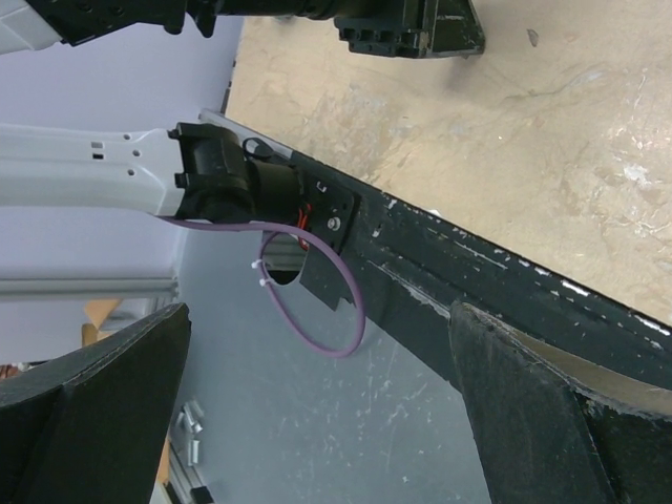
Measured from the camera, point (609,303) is 27.7 centimeters away.
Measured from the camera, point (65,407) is 7.6 centimeters away.
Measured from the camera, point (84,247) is 67.4 centimeters away.
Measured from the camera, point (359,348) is 43.1 centimeters away.
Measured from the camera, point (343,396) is 44.4 centimeters away.
